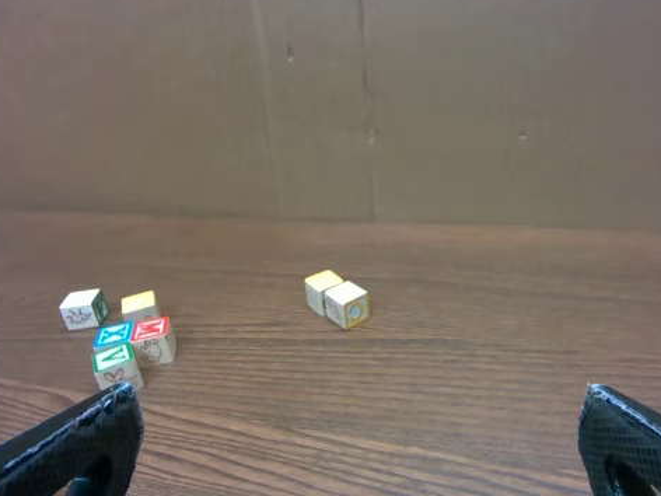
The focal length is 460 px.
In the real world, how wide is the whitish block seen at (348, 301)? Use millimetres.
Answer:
41 mm
